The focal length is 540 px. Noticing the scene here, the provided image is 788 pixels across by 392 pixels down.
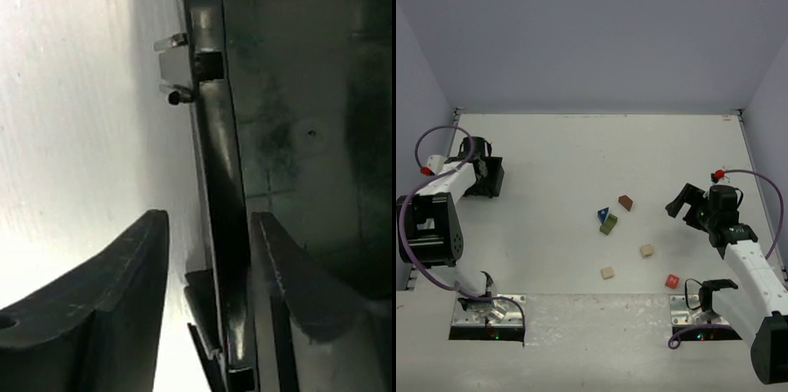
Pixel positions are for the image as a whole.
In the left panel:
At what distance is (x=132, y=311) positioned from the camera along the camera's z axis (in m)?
0.098

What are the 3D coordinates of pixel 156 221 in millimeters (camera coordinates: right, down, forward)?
(-10, 6, 138)

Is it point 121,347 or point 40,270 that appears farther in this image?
point 40,270

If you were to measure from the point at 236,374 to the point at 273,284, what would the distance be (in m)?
0.068

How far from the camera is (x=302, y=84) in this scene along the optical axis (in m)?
0.212

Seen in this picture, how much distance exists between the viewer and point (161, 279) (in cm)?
13.4

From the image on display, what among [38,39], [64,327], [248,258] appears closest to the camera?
[64,327]

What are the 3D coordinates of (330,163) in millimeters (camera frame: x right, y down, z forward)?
(56, -13, 222)

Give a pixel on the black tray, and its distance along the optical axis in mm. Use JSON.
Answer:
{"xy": [334, 101], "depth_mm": 216}

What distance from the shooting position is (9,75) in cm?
20.0

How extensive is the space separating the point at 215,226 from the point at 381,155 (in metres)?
0.114

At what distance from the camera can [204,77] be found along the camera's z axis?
13.4 cm

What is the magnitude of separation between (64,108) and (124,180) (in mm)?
36

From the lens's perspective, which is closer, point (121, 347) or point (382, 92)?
point (121, 347)

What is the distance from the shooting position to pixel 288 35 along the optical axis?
0.206m

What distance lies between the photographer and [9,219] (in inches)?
8.37

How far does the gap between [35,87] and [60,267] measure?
0.071m

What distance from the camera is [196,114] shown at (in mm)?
137
